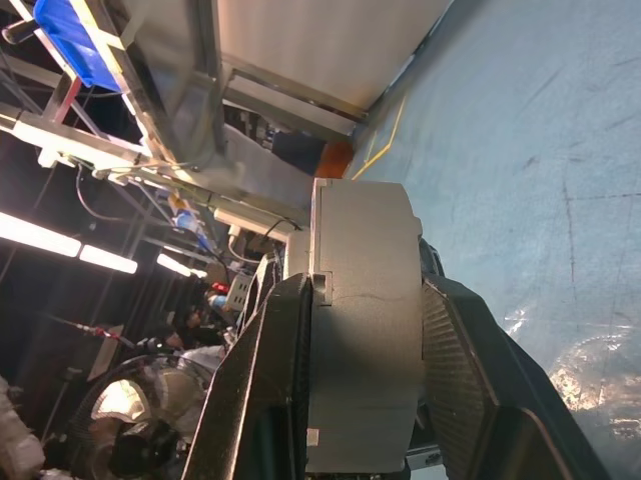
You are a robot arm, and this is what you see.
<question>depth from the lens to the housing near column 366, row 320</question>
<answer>Approx. 8.8 centimetres</answer>
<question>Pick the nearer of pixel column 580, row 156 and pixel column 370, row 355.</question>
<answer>Pixel column 370, row 355</answer>
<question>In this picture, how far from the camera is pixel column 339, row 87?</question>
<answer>Approx. 99.3 centimetres</answer>
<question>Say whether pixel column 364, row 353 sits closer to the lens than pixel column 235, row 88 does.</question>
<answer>Yep</answer>
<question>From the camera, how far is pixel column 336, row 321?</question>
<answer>Approx. 8.7 centimetres</answer>
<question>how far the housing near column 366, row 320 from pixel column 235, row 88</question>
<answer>Approx. 103.0 centimetres</answer>
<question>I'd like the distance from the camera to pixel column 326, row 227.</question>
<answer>Approx. 10.1 centimetres</answer>
